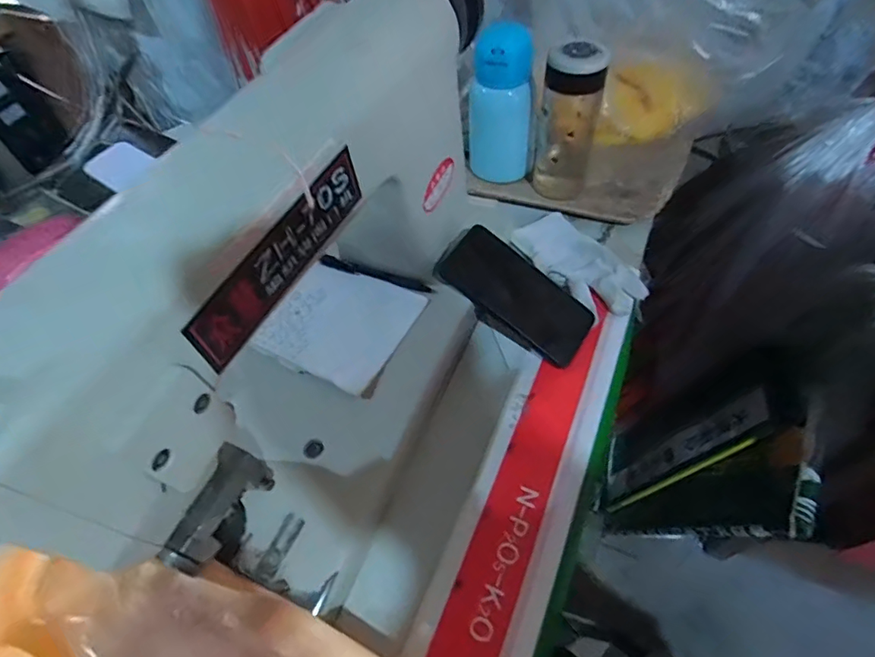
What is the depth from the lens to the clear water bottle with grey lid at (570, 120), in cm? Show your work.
Opposite edges: (583, 39), (552, 200)
Actual span across the view: about 19.5 cm
Span in the image = sqrt((583 - 552)^2 + (200 - 39)^2) = 164 px
Focal length: about 500 px
Distance = focal length * actual span / span in the image = 500 * 19.5 / 164 = 59.5 cm
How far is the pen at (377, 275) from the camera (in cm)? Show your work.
Opposite edges: (320, 259), (433, 290)
Actual span across the view: about 12.6 cm
Span in the image = sqrt((433 - 320)^2 + (290 - 259)^2) = 117 px
Distance = focal length * actual span / span in the image = 500 * 12.6 / 117 = 53.8 cm
